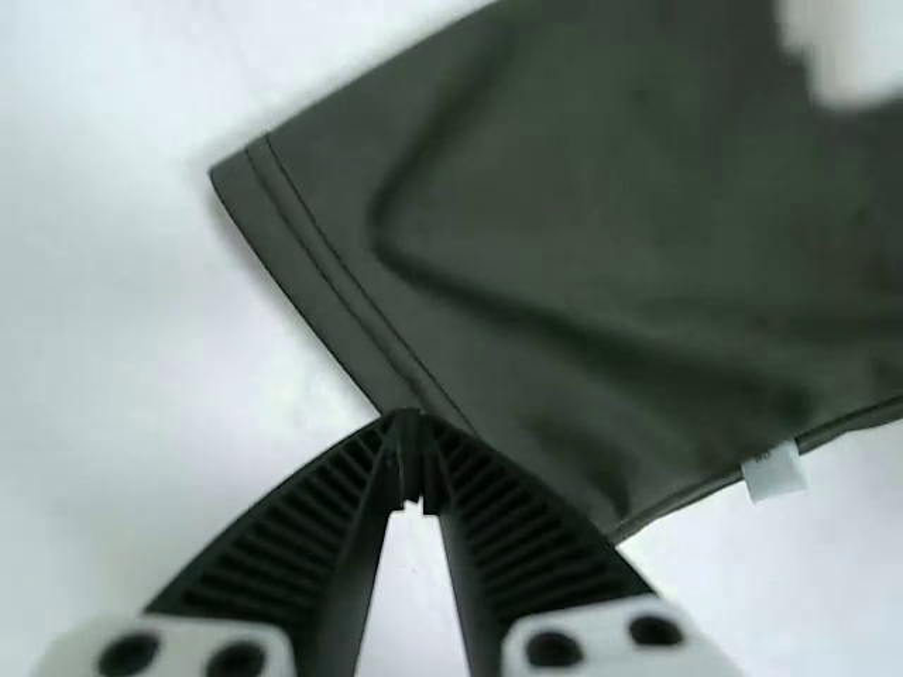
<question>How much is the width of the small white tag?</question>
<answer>roughly 1.7 centimetres</answer>
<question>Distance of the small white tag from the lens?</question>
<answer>roughly 20.2 centimetres</answer>
